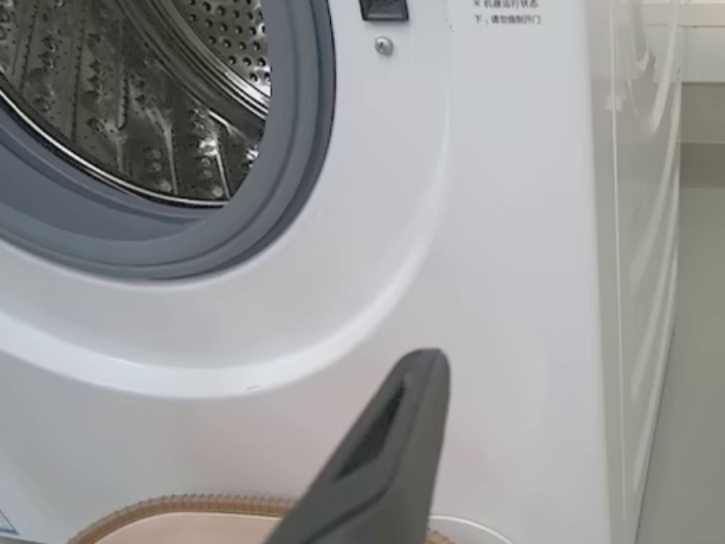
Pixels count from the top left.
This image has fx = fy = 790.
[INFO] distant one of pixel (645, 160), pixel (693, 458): pixel (693, 458)
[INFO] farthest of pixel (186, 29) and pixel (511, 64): pixel (186, 29)
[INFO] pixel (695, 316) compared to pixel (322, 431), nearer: pixel (322, 431)
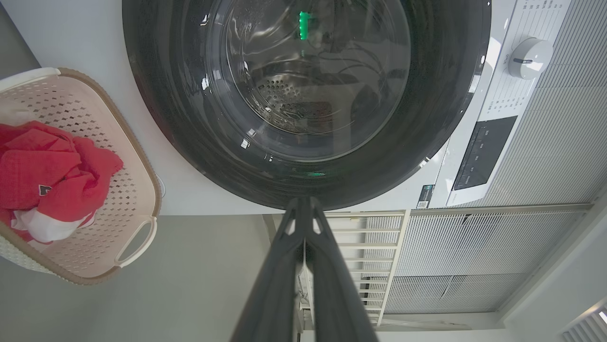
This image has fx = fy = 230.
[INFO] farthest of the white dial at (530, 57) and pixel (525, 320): pixel (525, 320)
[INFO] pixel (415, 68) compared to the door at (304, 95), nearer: pixel (415, 68)
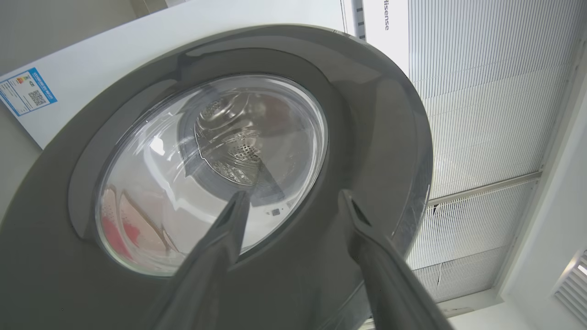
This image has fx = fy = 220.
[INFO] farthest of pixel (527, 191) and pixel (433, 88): pixel (527, 191)
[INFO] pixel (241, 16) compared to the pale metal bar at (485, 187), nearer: pixel (241, 16)
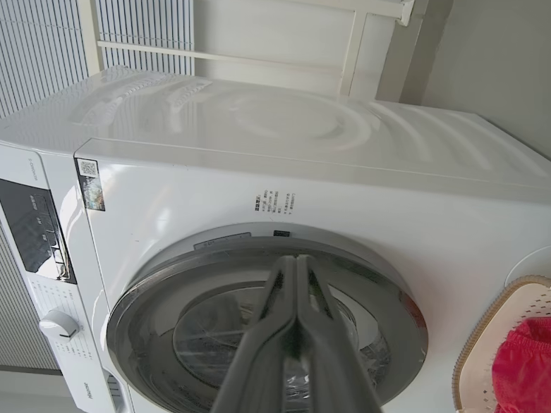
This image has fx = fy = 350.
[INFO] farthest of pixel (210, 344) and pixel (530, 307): pixel (210, 344)
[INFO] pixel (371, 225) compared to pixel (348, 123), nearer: pixel (371, 225)
